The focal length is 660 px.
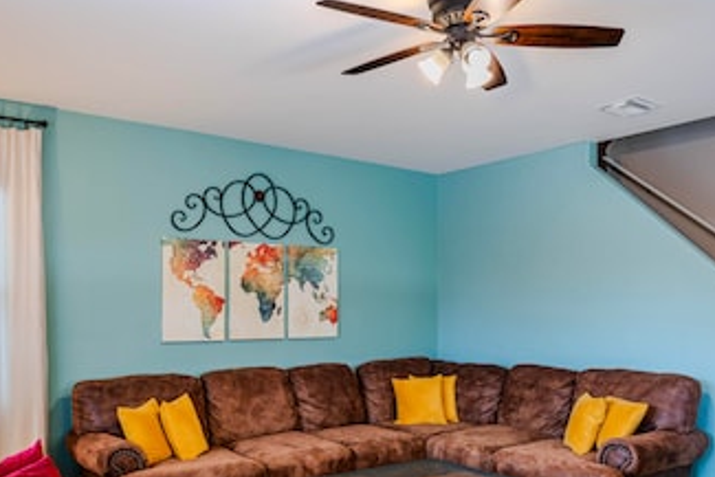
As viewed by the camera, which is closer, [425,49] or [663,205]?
[425,49]

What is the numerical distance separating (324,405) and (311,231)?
137cm

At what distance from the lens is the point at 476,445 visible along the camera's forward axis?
4.18 meters

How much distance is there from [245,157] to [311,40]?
2.00 metres

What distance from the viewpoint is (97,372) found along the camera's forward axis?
4.29 m

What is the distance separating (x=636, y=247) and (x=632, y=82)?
1415 mm

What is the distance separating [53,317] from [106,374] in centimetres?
49

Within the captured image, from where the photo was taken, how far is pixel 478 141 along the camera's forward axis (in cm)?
497

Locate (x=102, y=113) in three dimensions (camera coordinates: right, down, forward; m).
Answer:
(-1.61, -0.77, 4.39)

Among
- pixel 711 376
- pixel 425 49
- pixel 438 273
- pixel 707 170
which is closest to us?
pixel 425 49

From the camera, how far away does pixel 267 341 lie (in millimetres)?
5011

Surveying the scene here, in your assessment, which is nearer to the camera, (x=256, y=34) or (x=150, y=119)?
(x=256, y=34)

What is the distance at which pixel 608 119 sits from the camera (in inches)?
172

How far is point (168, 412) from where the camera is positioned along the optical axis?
13.1 ft

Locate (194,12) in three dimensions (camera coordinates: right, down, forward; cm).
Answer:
(-65, -89, 283)

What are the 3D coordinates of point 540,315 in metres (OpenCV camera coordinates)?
(1.45, 0.62, 5.18)

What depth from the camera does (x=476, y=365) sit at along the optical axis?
528 cm

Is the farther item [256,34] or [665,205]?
[665,205]

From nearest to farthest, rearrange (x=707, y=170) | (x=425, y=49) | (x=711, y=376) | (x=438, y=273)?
(x=425, y=49) → (x=711, y=376) → (x=707, y=170) → (x=438, y=273)

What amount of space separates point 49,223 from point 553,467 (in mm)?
3399

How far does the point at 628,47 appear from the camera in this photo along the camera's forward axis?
3.14m

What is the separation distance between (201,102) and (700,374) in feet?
11.7

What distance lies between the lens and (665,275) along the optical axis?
4.44 m
